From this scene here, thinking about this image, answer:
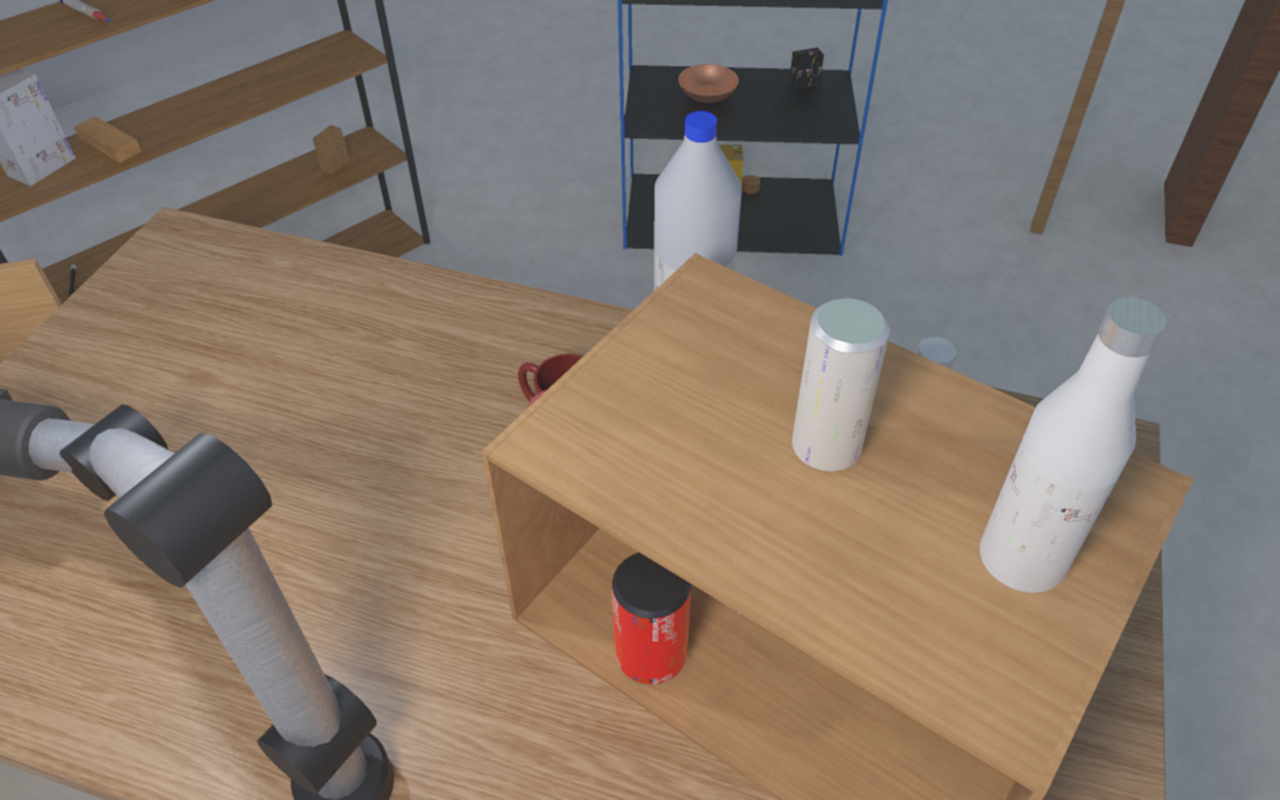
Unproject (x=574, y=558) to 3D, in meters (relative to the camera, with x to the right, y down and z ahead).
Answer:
(-0.065, 0.156, 1.022)

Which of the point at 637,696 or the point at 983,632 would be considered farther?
the point at 637,696

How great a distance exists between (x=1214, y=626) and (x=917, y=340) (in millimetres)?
813

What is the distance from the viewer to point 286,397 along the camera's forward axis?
1.177 meters

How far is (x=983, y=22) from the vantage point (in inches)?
127.68

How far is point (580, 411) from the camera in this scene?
827 mm

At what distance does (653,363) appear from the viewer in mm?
863

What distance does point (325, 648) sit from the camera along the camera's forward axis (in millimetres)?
963

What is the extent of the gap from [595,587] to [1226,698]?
4.201 ft

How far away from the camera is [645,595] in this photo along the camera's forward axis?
2.796 feet

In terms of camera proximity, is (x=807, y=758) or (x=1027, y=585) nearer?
(x=1027, y=585)

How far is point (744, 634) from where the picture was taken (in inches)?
37.97

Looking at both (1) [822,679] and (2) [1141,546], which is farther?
(1) [822,679]

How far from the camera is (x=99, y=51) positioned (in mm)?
2932

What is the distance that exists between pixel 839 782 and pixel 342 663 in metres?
0.455

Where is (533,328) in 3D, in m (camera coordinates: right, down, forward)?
(-0.128, -0.086, 1.251)

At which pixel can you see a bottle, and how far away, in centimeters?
[1071,455], 61.2 centimeters

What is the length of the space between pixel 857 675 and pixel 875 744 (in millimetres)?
258
